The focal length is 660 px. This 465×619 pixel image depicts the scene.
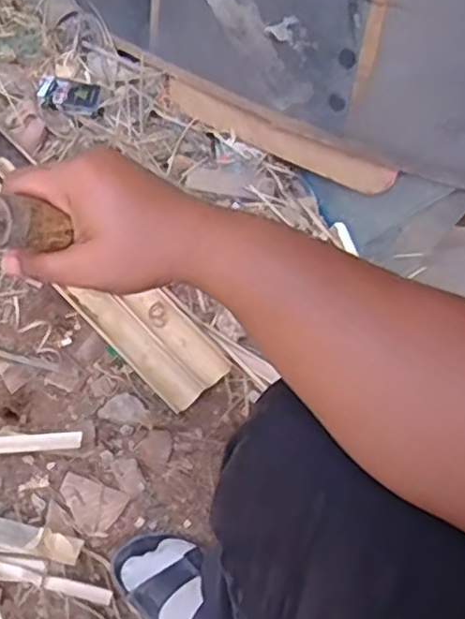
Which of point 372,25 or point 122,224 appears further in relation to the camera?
point 372,25

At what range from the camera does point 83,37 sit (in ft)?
4.023

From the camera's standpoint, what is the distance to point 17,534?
2.323 ft

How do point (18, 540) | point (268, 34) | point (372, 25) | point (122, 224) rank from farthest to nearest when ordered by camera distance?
point (268, 34) > point (372, 25) > point (18, 540) > point (122, 224)

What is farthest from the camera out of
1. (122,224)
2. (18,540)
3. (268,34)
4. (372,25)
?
(268,34)

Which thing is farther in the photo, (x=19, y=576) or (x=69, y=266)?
(x=19, y=576)

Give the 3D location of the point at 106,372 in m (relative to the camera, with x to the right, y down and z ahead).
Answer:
(-0.178, 0.087, 0.903)

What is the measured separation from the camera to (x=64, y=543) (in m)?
0.717

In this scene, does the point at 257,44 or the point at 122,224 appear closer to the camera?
the point at 122,224

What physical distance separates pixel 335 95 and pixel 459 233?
26.0 centimetres

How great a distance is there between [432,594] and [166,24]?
1032mm

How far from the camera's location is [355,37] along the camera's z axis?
90.2 centimetres

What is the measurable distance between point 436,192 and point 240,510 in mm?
667

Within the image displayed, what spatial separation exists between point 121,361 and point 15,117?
0.493 meters

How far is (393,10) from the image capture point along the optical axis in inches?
33.53

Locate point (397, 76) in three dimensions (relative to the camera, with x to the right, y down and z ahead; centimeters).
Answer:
(20.6, -29.9, 88.9)

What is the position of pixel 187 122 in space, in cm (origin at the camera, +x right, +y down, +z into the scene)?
(-8.4, -32.9, 116.9)

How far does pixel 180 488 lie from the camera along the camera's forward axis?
843mm

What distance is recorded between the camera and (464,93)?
85.9 centimetres

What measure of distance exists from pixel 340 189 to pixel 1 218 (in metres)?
0.773

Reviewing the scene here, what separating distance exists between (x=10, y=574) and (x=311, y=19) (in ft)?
2.649

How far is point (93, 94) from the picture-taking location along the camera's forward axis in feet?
3.779

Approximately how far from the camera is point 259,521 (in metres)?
0.424
